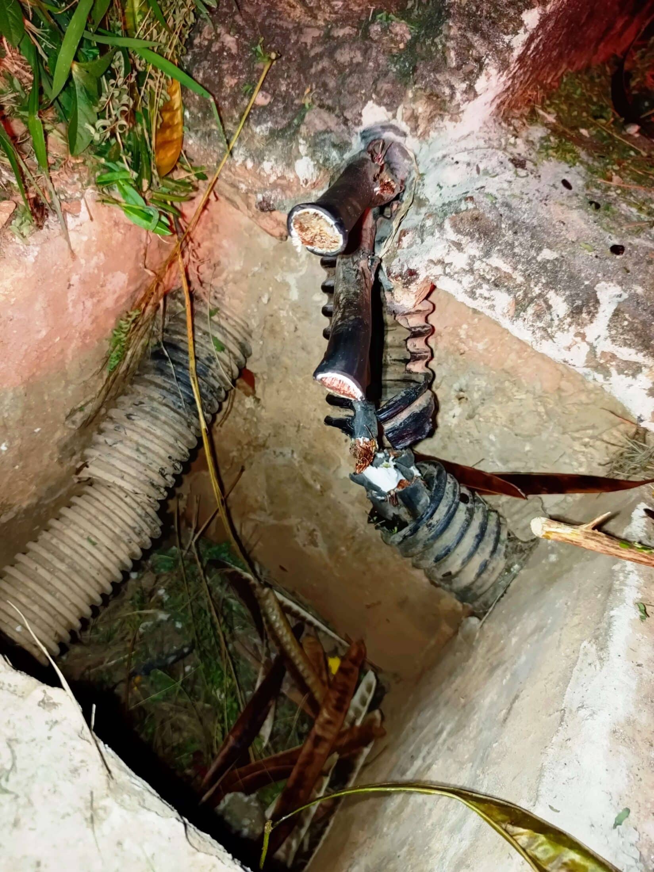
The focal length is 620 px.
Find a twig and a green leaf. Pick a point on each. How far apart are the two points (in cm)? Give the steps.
Twig: at (174, 254), depth ≈ 57.7 cm
Green leaf: at (33, 106), depth ≈ 43.9 cm
Offset in the image plane ≈ 9.2 cm
Depth offset = 57.7 - 43.9 = 13.8 cm
Total distance = √(offset in the image plane² + depth offset²) = √(9.2² + 13.8²) = 16.6 cm
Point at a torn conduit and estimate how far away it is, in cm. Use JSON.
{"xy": [396, 394], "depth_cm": 51.8}
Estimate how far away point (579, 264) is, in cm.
46.0
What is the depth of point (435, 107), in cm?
46.0
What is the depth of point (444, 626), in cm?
71.1
